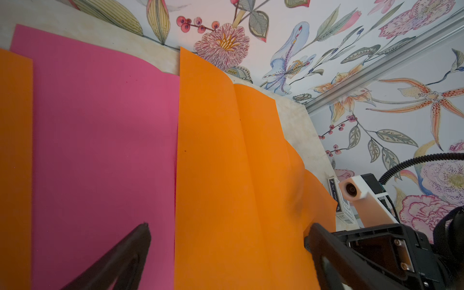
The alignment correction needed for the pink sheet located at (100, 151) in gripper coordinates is 93 mm left and 30 mm up.
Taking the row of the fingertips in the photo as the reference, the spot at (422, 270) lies below it.
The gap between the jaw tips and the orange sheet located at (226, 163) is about 103 mm.
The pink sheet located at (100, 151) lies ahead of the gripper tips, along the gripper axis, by 39 mm.
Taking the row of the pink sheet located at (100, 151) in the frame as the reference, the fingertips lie below it.
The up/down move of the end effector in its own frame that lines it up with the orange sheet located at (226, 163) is 22 mm down.
